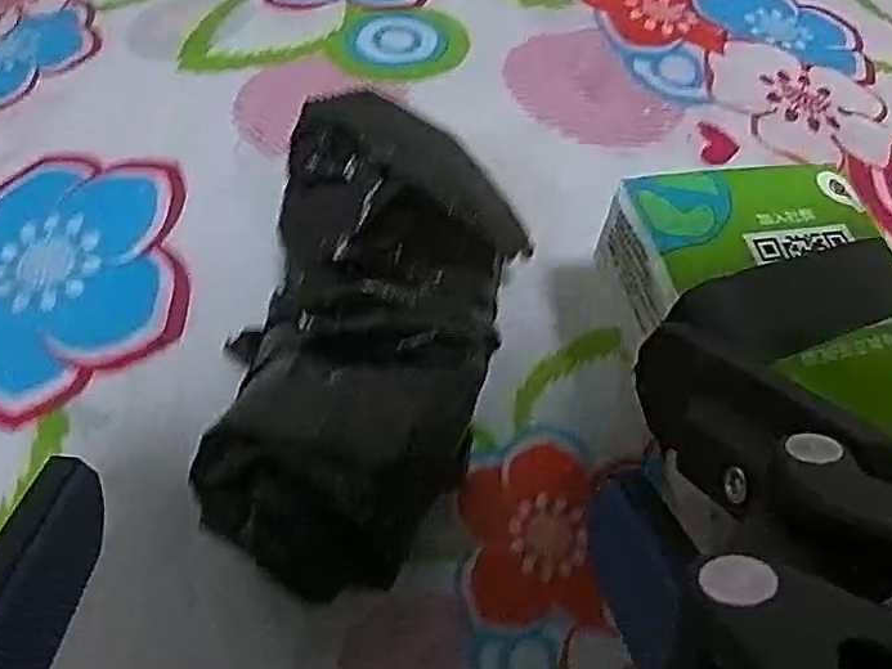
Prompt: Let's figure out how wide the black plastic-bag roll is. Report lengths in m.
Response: I'd estimate 0.043 m.

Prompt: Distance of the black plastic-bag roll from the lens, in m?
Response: It's about 0.127 m away.

